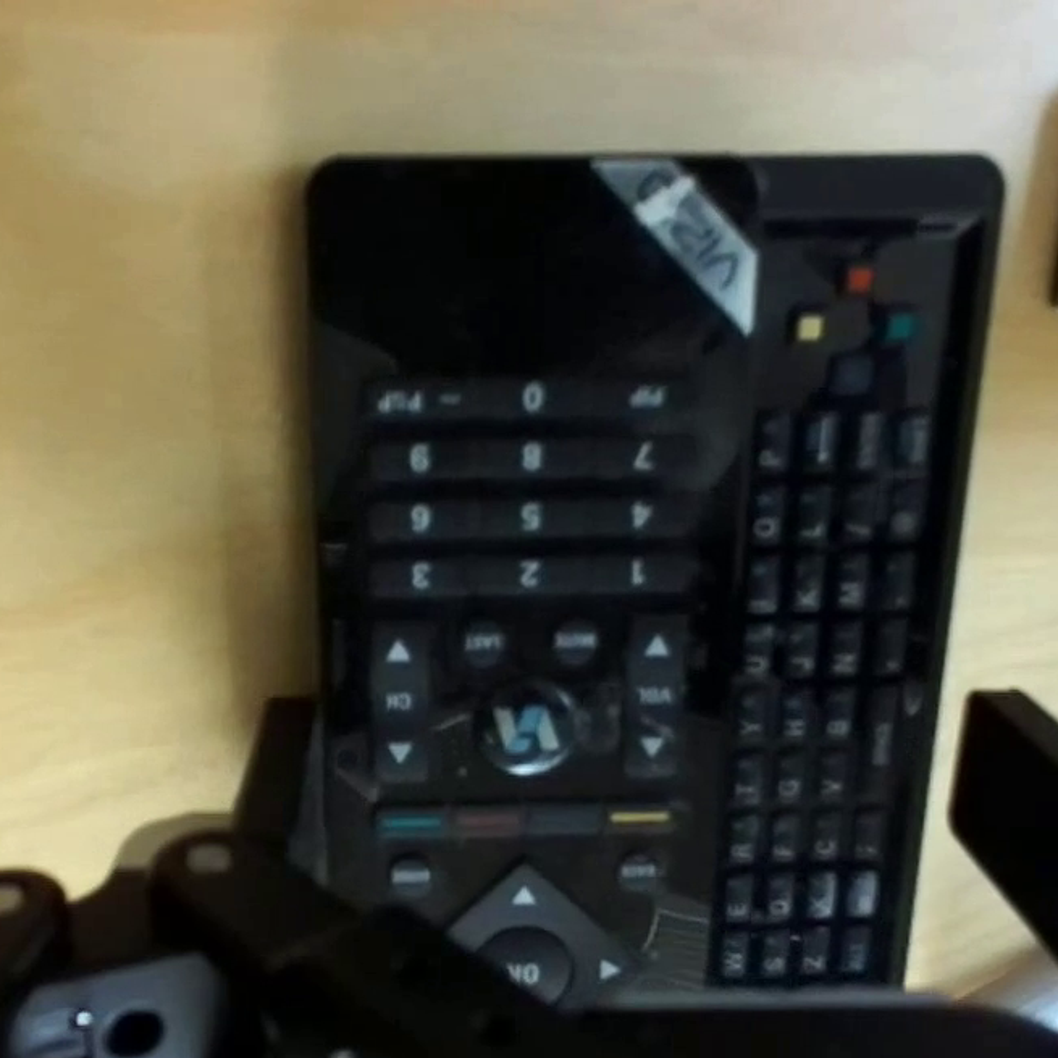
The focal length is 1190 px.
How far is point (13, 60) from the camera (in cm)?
12.8
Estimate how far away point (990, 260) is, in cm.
15.1
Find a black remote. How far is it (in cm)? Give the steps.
Position in the image: (648, 344)
Edge pixels: (318, 573), (950, 584)
Size in pixels = √((950 - 318)² + (584 - 573)²) = 632 px
Actual size ≈ 8.5 cm
Depth = focal length × actual size / size in pixels = 1190 × 8.5 / 632 = 16.0 cm
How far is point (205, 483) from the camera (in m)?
0.152
